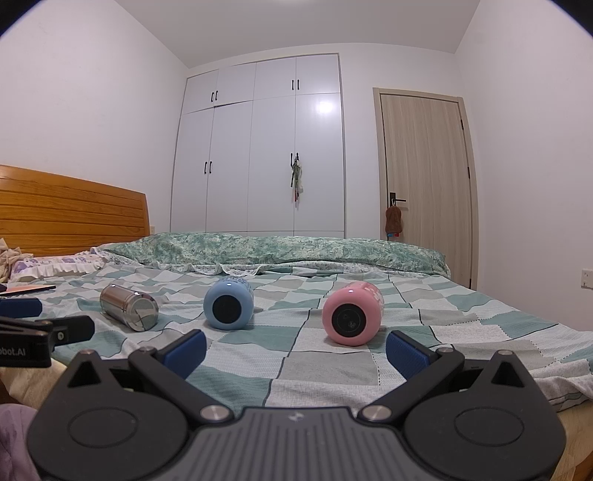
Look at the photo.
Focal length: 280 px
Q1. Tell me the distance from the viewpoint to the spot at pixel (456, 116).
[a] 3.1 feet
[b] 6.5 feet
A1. b

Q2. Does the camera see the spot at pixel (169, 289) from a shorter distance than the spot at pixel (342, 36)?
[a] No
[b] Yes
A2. b

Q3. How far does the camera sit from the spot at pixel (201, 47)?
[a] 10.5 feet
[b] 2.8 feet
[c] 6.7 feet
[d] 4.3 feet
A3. c

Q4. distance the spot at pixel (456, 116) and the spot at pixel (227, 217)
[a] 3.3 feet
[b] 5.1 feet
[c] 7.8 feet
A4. c

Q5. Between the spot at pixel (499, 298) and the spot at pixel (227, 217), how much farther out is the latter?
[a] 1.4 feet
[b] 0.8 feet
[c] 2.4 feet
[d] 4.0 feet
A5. c

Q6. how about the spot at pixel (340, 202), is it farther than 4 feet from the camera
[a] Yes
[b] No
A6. a

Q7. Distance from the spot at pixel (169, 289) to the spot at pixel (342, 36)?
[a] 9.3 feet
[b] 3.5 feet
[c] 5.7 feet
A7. a

